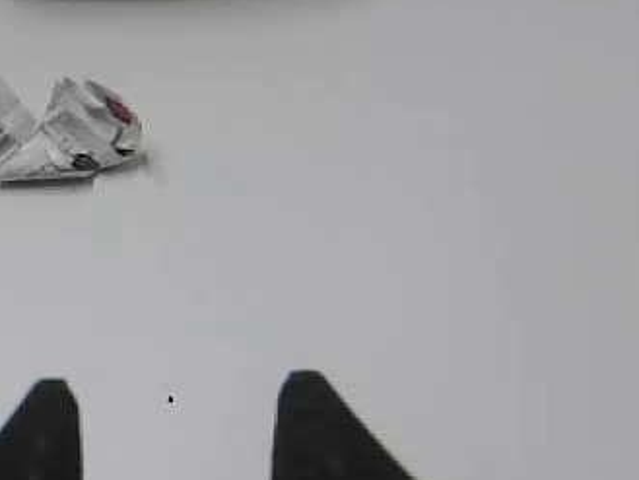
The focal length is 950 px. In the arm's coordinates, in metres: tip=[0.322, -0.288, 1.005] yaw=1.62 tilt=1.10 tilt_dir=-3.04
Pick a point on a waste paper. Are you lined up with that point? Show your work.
Waste paper: at (59, 135)
Going straight down, the gripper lands: below the image
Gap right in the image ≈ -0.067 m
Gap up in the image ≈ 0.260 m
Image right, in the arm's axes = (cos(yaw), sin(yaw)) = (cos(1.62), sin(1.62)) = (-0.049, 0.999)
Image up, in the arm's axes = (-sin(yaw), cos(yaw)) = (-0.999, -0.049)
Move = gap right · image right + gap up · image up = -0.067 · (-0.049, 0.999) + 0.260 · (-0.999, -0.049) = (-0.256, -0.080) m
Target = tip + move = (0.322, -0.288) + (-0.256, -0.080) = (0.066, -0.368) m
Distance to move = √((-0.256)² + (-0.080)²) = 0.268 m
Lined up (within 0.02 m)? 0.268 ≥ 0.02, so no
